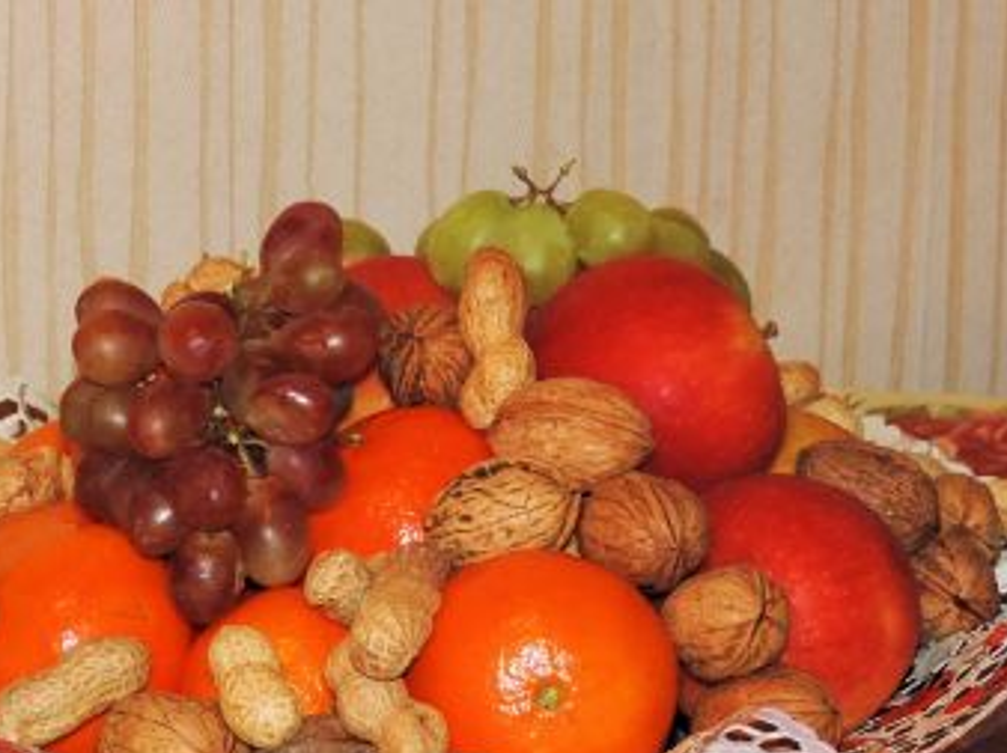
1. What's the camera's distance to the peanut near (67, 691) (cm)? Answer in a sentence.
The peanut near (67, 691) has a depth from the camera of 82.0 centimetres.
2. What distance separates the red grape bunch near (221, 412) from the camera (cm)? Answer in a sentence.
The range from the camera to the red grape bunch near (221, 412) is 85.3 centimetres.
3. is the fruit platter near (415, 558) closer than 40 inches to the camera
yes
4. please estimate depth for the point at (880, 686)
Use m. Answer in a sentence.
The range from the camera to the point at (880, 686) is 0.857 metres.
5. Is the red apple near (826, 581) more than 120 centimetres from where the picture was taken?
no
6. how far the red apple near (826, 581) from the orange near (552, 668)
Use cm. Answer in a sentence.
A straight line from the red apple near (826, 581) to the orange near (552, 668) would be 8.9 centimetres long.
